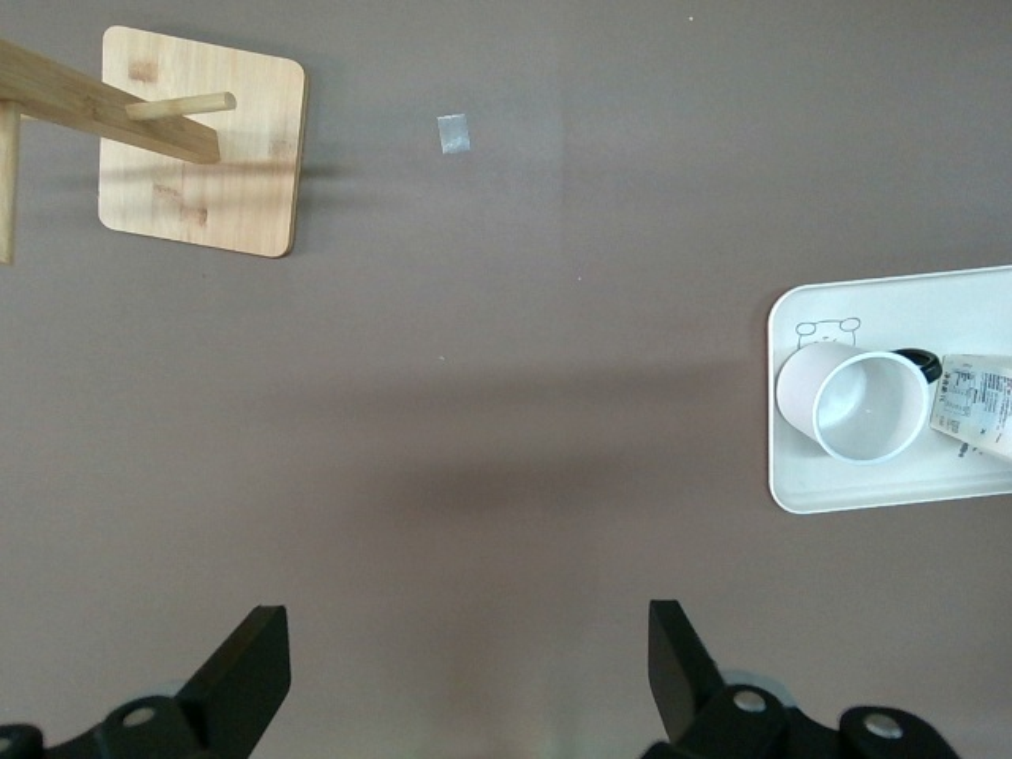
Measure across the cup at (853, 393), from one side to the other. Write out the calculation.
Actual size ≈ 9.9 cm
Edge pixels: (847, 462), (858, 348)
Apparent size = sqrt((858 - 847)^2 + (462 - 348)^2) = 115 px
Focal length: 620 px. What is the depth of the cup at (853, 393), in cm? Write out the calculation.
Depth = focal length * actual size / apparent size = 620 * 9.9 / 115 = 53.4 cm
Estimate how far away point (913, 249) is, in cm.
54.5
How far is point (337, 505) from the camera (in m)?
0.587
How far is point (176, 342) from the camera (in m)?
0.551
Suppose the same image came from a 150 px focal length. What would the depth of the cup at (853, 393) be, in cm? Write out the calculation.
Depth = focal length * actual size / apparent size = 150 * 9.9 / 115 = 12.9 cm
